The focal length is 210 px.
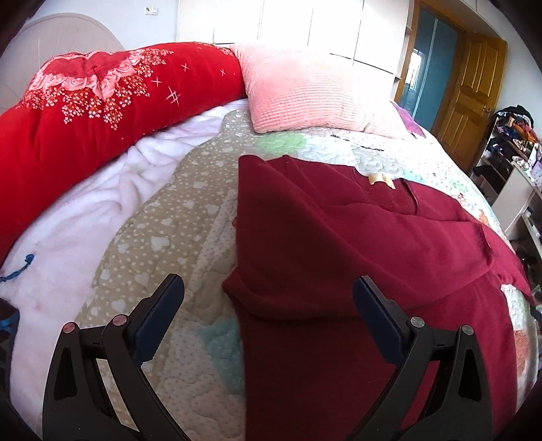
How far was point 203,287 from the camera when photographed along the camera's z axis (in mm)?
156

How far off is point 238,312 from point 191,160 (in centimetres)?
22.4

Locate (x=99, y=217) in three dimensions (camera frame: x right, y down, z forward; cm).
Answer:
(-20.4, -0.6, 19.4)

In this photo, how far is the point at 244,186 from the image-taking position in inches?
7.48

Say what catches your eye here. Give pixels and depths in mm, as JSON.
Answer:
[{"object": "pink pillow", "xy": [305, 92], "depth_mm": 324}, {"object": "sweater", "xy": [339, 244], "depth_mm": 153}]

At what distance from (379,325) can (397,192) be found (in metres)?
0.259

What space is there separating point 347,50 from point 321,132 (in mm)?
1685

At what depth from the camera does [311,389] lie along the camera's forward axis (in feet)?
0.326

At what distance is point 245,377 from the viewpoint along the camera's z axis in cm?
10.8

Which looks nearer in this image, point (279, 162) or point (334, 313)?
point (334, 313)

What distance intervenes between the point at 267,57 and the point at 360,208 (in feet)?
1.309

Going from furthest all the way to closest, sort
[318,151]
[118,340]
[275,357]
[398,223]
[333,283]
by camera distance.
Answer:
[318,151] → [398,223] → [333,283] → [275,357] → [118,340]

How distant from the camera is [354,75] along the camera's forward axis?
359 mm

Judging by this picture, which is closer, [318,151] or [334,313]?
[334,313]

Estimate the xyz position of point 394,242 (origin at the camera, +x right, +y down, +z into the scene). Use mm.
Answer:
(125, 20, 179)

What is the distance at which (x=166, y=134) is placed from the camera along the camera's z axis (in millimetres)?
357

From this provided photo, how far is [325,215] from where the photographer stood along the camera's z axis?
7.62 inches

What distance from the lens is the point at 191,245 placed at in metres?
0.181
